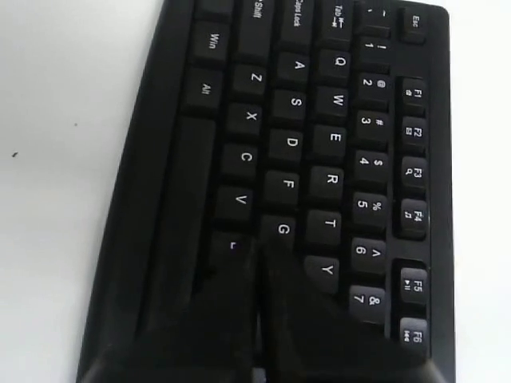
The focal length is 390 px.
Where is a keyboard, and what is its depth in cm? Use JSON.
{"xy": [291, 120], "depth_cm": 17.1}
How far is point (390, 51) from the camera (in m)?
0.184
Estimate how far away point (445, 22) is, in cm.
19.5
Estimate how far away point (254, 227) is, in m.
0.159
